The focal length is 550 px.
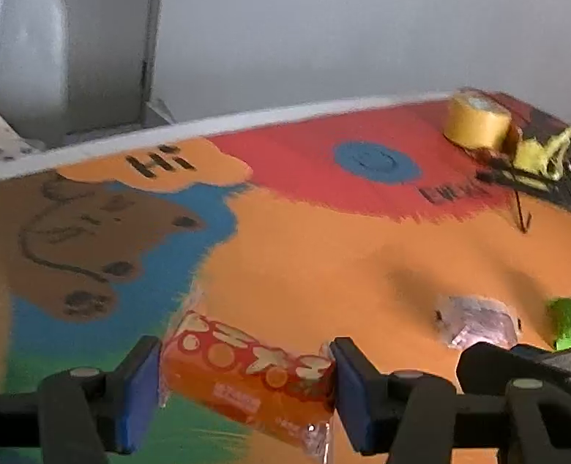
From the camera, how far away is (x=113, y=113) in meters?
2.043

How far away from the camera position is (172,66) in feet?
6.280

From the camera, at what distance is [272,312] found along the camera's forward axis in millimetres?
338

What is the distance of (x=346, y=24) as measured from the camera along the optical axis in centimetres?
126.2

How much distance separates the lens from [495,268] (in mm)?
430

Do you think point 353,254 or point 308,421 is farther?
point 353,254

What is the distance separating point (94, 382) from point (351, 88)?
50.43 inches

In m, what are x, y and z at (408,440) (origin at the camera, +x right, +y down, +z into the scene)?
(0.019, 0.032, 0.079)

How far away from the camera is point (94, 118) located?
2.000 metres

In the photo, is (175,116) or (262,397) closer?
(262,397)

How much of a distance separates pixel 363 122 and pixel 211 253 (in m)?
0.336

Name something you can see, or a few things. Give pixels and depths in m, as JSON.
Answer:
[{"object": "orange snack packet", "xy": [254, 374], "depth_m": 0.135}, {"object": "colourful table mat", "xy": [326, 242], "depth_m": 0.415}, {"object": "yellow tape roll", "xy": [476, 117], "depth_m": 0.618}]

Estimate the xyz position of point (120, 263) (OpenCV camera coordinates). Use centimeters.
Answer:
(-10.8, 2.1, 34.9)

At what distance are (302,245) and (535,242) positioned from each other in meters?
0.237

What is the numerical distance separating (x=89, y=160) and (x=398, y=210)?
0.274 metres

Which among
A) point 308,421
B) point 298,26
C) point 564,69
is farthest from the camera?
point 298,26

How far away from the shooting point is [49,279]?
321 mm

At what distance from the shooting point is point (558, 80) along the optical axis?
2.969ft
